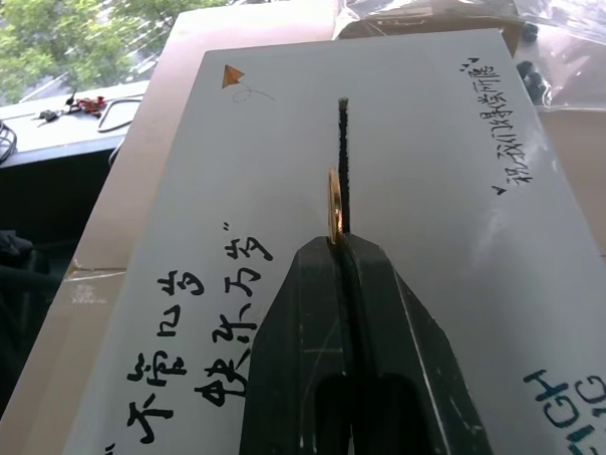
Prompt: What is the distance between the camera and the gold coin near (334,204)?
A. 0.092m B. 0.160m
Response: A.

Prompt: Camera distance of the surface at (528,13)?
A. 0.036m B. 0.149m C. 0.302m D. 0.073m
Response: C.

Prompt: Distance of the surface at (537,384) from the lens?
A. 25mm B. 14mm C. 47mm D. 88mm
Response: D.

